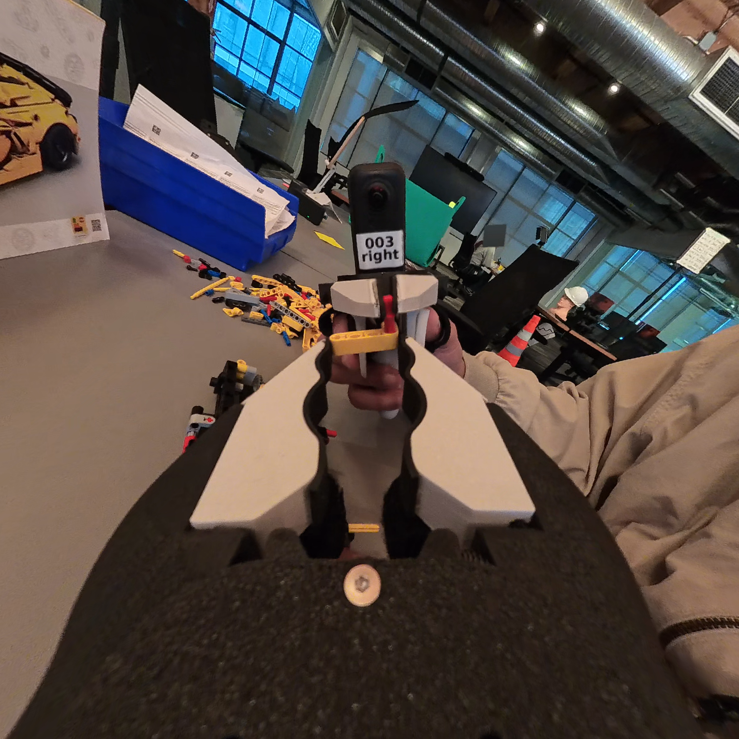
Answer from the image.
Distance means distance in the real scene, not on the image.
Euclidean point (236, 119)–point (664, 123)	5.46 m.
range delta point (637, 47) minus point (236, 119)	-1.86 m.
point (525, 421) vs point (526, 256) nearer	Point (525, 421).
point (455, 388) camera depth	0.10 m.
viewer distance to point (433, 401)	0.09 m.
